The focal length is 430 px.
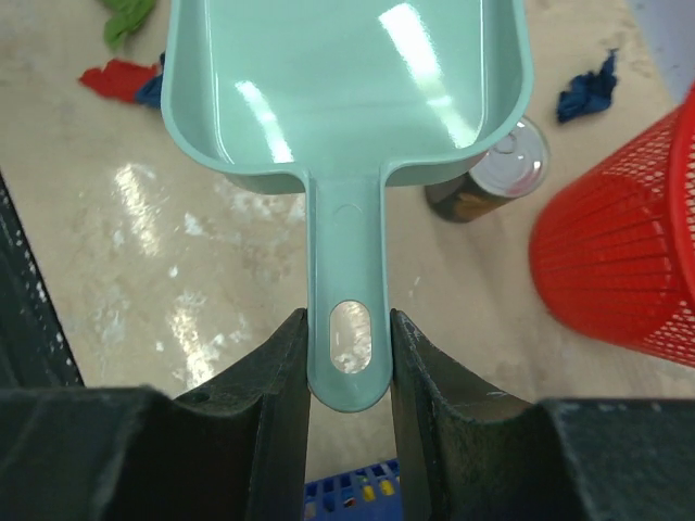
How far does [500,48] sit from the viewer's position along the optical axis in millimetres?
168

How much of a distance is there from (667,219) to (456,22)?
0.168 metres

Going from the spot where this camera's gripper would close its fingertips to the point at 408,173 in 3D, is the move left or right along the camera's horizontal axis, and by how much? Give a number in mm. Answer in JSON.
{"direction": "right", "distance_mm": 21}

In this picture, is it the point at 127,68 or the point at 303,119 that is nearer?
the point at 303,119

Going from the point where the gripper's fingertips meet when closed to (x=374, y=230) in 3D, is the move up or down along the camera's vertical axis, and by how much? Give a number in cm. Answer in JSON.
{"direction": "up", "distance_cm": 3.0}

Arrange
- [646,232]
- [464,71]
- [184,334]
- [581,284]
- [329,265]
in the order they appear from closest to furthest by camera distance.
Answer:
[329,265] < [464,71] < [646,232] < [581,284] < [184,334]

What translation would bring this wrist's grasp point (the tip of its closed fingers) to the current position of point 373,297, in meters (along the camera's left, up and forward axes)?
(-0.007, 0.008, -0.006)

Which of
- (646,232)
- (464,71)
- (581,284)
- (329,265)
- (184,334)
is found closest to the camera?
(329,265)

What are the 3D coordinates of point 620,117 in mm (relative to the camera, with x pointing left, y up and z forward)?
(-307, 174, 491)

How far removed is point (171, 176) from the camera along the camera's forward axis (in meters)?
0.412

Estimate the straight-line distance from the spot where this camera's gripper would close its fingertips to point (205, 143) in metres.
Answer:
0.092

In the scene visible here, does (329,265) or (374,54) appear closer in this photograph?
(329,265)

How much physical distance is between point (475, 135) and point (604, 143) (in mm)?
399

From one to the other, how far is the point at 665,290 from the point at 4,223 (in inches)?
20.80

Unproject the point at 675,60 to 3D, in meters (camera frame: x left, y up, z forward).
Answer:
(-0.386, 0.250, 0.510)

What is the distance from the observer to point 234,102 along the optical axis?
18.0cm

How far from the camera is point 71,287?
389 mm

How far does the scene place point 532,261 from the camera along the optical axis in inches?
17.60

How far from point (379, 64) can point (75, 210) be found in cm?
35.1

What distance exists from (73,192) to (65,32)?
160mm

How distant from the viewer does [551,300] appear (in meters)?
0.430

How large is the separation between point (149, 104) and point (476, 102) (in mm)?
341

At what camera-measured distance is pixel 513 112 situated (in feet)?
0.496

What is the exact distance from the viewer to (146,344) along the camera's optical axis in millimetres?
394

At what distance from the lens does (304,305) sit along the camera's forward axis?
1.373ft

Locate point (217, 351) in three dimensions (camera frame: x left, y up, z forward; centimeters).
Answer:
(13.1, -7.9, 40.2)

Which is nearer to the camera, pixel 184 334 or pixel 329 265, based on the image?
pixel 329 265
